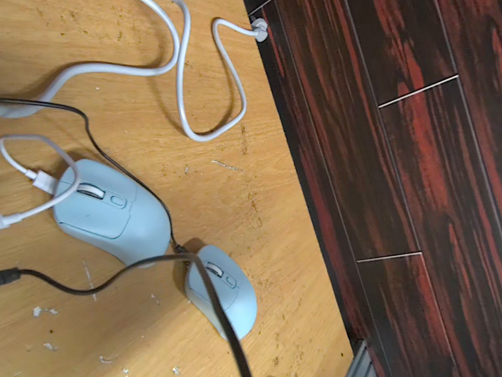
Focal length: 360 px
[request] The light blue mouse near <112, 214>: how long (centimeters)? Answer in JSON.
[reply] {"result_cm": 8.5}
[request] What is the distance between the camera and the light blue mouse near <112, 214> (centimeters)? Answer in JSON.
[reply] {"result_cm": 27.2}
